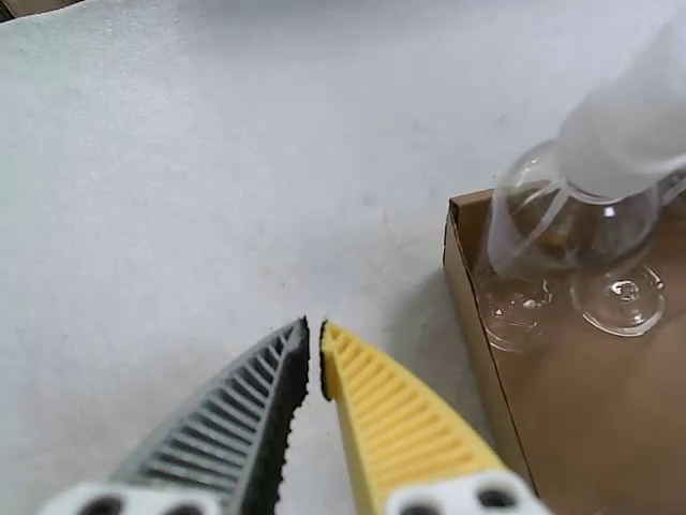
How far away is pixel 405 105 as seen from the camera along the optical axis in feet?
0.937

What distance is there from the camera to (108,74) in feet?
1.168

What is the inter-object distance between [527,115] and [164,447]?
0.822ft

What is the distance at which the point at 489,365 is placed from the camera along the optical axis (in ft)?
0.527

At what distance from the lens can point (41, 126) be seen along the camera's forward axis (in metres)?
0.338

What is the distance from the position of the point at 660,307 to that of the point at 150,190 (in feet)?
0.888

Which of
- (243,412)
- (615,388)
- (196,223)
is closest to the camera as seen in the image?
(243,412)

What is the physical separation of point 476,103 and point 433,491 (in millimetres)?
243

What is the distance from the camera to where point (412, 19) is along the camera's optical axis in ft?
1.055

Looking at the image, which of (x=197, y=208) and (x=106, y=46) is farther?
(x=106, y=46)

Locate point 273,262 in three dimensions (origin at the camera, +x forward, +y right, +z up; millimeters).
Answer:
(248, -35, -1)

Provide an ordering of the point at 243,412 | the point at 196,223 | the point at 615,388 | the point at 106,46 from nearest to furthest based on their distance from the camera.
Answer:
the point at 243,412, the point at 615,388, the point at 196,223, the point at 106,46

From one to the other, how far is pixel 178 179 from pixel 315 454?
178 mm

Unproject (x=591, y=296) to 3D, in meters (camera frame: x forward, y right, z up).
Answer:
(0.213, 0.110, -0.016)

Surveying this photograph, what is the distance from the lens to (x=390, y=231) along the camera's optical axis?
245mm

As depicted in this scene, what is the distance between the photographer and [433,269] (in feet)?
0.755

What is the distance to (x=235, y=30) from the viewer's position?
1.163 feet

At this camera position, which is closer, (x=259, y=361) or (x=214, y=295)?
(x=259, y=361)

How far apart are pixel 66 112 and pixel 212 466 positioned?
1.106 ft

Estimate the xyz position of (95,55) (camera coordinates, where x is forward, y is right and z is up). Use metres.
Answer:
(0.371, -0.188, 0.157)

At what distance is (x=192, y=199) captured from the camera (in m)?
0.279

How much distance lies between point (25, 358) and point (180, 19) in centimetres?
26.9
